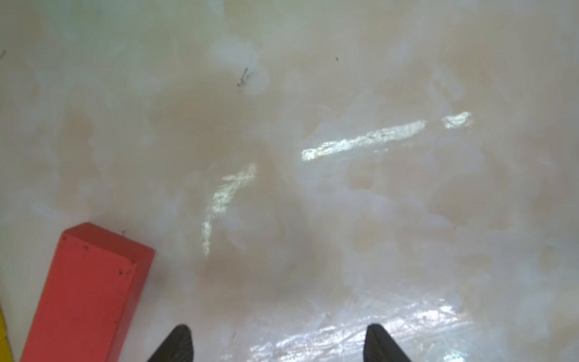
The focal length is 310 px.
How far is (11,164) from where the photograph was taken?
11.9cm

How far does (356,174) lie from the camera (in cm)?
12.1

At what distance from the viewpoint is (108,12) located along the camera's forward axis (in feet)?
0.370

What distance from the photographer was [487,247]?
0.412ft

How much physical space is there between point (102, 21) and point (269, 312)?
0.126 meters

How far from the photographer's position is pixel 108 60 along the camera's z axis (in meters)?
0.115

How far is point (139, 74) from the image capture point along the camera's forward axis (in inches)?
4.55

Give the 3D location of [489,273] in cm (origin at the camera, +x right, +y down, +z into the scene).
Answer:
(8.0, 3.4, 12.7)

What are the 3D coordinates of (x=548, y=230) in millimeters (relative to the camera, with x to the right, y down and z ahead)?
(102, 18, 125)

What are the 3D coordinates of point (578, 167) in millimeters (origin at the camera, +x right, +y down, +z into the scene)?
(113, -5, 123)

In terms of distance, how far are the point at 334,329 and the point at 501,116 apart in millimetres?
103

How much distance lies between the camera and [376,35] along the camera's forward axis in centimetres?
11.6

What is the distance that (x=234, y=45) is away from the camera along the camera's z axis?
0.115 meters

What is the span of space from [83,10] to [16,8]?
26mm

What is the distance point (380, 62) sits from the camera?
0.383 feet

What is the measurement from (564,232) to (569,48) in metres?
0.067

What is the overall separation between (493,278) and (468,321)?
0.063 ft

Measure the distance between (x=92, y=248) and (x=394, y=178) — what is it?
0.115 meters
